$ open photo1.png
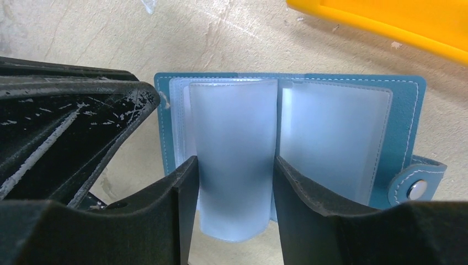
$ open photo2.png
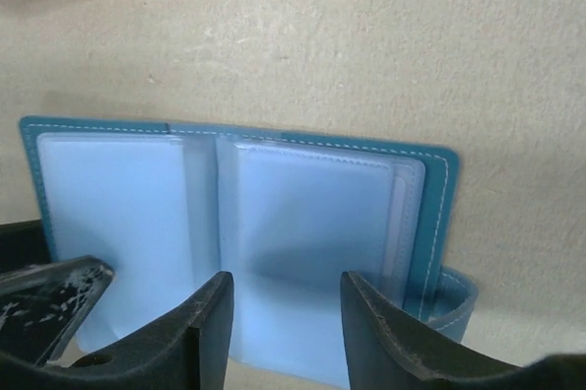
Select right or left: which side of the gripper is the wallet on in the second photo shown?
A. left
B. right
A
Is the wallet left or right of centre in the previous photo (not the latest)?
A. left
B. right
B
